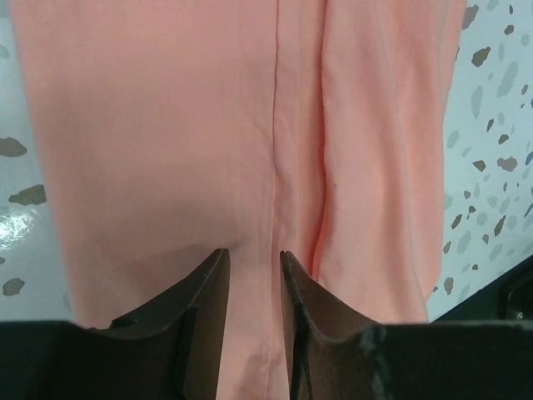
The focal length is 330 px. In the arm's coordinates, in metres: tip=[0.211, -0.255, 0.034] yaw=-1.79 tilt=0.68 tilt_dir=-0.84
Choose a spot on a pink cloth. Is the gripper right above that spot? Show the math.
Pink cloth: pixel (260, 128)
Spot straight below the gripper: (235, 236)
Gap right in the picture: about 0.015 m
Gap up in the picture: about 0.055 m
Picture right, in the arm's axes = (cos(yaw), sin(yaw)) = (cos(-1.79), sin(-1.79)) = (-0.217, -0.976)
Picture up, in the arm's axes = (-sin(yaw), cos(yaw)) = (0.976, -0.217)
Move = gap right * picture right + gap up * picture up = 0.015 * (-0.217, -0.976) + 0.055 * (0.976, -0.217) = (0.050, -0.027) m
Target = tip + move = (0.211, -0.255) + (0.050, -0.027) = (0.261, -0.282) m
Distance to move = sqrt(0.050^2 + (-0.027)^2) = 0.057 m
Lined up (within 0.02 m)? 0.057 >= 0.02, so no
